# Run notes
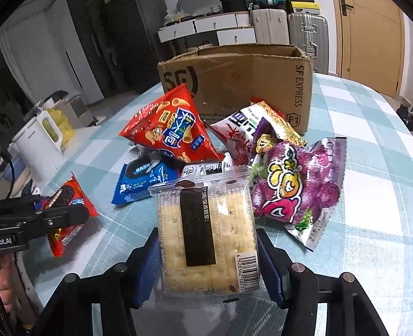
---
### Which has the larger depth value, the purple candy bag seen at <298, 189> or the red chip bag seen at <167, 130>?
red chip bag

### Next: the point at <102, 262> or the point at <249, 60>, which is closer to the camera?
point at <102, 262>

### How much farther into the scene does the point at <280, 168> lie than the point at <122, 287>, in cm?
6.3

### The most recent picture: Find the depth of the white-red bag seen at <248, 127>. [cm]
16.1

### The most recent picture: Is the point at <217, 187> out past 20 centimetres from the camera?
No

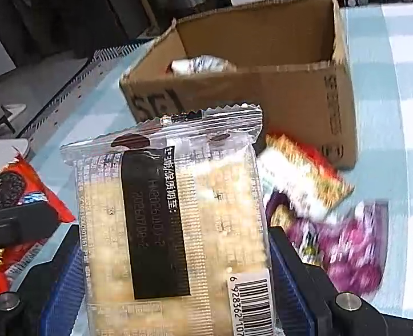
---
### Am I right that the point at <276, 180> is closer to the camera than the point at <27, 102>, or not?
Yes

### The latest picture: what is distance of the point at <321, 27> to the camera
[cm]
35.2

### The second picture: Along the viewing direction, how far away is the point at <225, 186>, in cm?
9.3

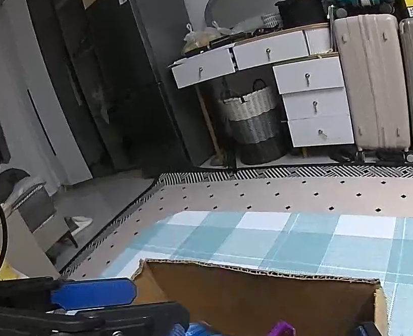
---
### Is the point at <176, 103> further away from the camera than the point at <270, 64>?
Yes

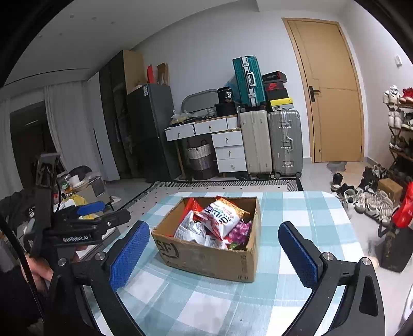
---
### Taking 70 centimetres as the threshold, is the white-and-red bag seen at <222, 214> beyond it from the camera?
No

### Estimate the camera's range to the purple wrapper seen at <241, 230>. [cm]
30.2

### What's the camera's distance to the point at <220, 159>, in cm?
206.9

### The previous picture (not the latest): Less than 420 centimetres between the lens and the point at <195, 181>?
Yes

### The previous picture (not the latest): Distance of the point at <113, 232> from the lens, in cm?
195.4

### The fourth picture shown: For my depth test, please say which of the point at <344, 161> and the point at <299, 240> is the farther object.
point at <344, 161>

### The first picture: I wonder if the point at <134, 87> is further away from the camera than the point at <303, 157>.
Yes

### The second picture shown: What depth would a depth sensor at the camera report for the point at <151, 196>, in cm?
9.6

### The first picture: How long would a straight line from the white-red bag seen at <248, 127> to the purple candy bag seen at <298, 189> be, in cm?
7.5

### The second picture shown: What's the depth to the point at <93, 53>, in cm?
253.3

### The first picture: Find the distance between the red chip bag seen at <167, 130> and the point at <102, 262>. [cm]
14.6

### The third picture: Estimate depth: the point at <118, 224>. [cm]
204.4

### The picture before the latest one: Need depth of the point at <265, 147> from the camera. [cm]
201.5

